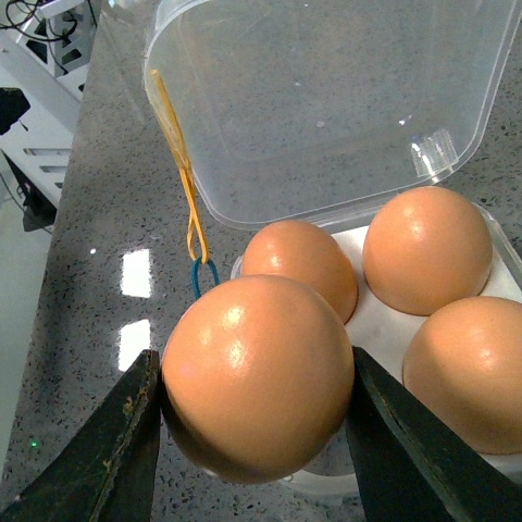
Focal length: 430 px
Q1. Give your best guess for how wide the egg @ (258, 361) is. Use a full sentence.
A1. For the egg @ (258, 361), the width is 3.8 centimetres.

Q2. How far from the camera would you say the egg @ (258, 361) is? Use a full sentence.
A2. The egg @ (258, 361) has a depth from the camera of 8.1 centimetres.

